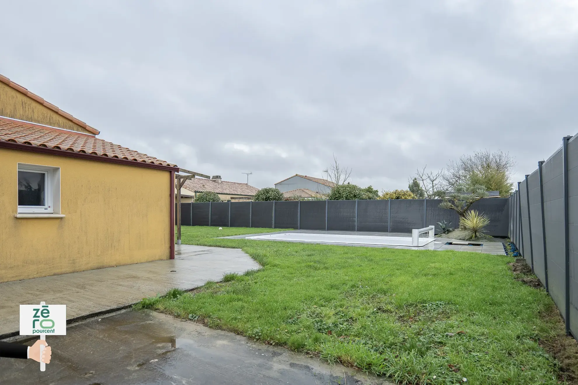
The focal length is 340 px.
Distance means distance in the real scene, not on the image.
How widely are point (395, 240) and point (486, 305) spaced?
9.69 m

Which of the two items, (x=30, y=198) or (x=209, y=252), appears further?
(x=209, y=252)

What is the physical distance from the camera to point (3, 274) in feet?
19.1

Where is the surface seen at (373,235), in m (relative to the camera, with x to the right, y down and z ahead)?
(4.20, 2.14, 16.98)

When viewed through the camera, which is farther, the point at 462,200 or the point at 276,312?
the point at 462,200

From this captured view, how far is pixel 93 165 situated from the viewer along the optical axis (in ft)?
23.6

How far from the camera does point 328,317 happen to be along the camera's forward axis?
13.7 ft

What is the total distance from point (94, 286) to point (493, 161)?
36010mm

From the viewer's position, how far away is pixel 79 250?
22.6 ft

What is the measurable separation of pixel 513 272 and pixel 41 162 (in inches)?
367

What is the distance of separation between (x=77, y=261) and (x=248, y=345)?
5125 millimetres

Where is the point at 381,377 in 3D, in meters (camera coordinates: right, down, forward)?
(0.76, 1.52, 2.81)

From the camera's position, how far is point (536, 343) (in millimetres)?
3250

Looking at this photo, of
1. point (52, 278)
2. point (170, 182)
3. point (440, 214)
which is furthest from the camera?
point (440, 214)

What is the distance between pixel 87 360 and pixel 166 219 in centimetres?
585

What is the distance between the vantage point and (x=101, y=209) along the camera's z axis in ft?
23.9

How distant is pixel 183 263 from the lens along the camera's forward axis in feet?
26.6

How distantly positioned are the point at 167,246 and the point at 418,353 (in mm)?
7032

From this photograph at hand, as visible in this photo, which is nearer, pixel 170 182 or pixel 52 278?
pixel 52 278

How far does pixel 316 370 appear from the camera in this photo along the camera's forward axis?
2920mm

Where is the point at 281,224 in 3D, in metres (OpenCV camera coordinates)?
(-0.50, 2.17, 23.11)

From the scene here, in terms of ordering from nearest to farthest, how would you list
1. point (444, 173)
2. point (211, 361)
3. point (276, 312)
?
point (211, 361)
point (276, 312)
point (444, 173)

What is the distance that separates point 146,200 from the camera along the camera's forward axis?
8.22 m
